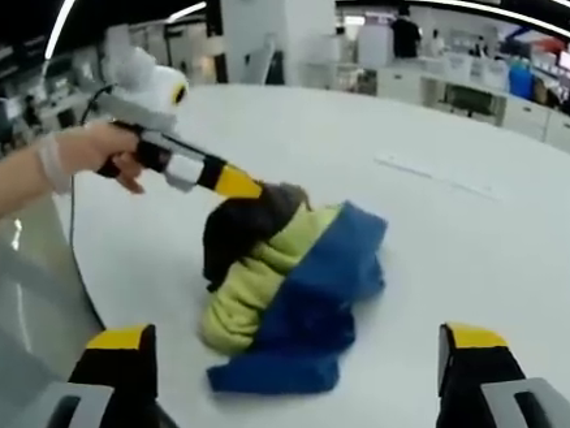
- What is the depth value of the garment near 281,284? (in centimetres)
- 24 centimetres
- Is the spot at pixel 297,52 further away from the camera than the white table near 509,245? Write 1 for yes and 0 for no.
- 1
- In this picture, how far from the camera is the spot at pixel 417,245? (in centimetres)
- 35 centimetres
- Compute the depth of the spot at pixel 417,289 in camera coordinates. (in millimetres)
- 293 millimetres
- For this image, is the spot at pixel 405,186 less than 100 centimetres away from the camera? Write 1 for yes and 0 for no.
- 1
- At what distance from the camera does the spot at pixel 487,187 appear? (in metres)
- 0.46 metres
